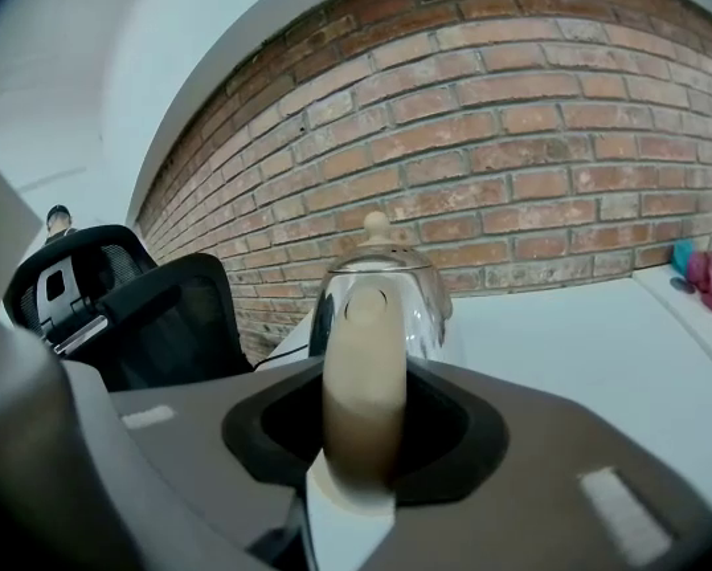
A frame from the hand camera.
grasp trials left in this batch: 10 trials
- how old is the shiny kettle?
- Can't tell from the photo.
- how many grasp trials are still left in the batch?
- There are 10 trials left in the batch.
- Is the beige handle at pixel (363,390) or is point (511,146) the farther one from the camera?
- That's point (511,146).
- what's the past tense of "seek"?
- sought
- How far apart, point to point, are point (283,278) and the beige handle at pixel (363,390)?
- Just about 58.4 cm.
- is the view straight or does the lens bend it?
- The lens bends it, with strong wide-angle curving of straight lines.
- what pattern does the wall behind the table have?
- Reddish bricks with grey mortar lines
